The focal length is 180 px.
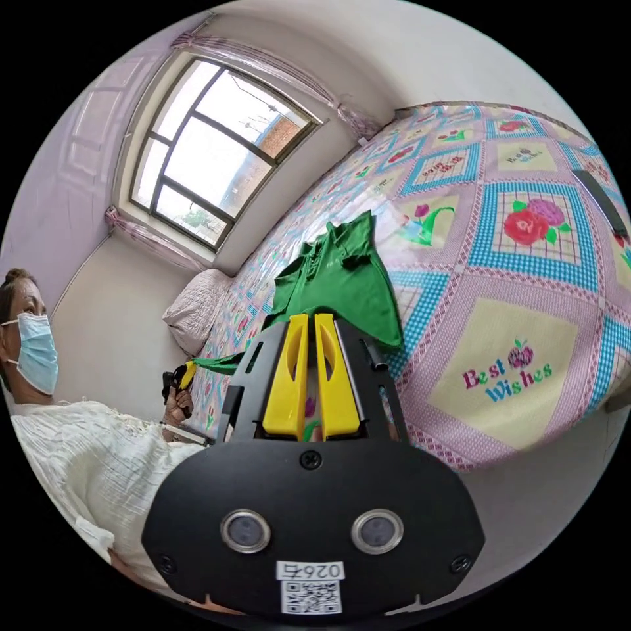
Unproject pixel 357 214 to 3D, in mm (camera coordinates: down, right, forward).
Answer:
(-386, 150, 614)

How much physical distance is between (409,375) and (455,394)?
76 mm

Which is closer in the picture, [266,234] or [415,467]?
[415,467]

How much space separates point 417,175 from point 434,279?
438 millimetres

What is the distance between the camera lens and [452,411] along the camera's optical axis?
18.8 centimetres

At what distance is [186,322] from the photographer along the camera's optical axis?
6.067 feet

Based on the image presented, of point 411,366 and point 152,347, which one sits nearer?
point 411,366

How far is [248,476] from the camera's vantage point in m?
0.039

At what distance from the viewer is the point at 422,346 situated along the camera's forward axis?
0.256 m

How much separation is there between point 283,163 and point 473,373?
80.27 inches

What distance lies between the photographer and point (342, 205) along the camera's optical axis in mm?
762

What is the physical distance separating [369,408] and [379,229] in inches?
20.68

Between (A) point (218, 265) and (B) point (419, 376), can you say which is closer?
(B) point (419, 376)

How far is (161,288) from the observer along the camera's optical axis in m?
2.000

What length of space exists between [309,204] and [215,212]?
1.501 meters

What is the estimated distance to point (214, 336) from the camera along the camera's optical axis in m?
1.612

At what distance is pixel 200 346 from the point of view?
76.99 inches

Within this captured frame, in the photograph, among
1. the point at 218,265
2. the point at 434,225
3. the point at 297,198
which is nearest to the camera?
the point at 434,225

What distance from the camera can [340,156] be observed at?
1348mm

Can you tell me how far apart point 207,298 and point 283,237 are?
1.397 metres

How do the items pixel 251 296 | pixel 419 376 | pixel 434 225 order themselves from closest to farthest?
pixel 419 376 → pixel 434 225 → pixel 251 296

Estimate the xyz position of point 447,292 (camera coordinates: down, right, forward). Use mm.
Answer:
(-44, 215, 258)

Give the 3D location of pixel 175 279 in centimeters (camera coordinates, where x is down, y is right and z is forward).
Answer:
(-56.4, -203.8, 218.5)
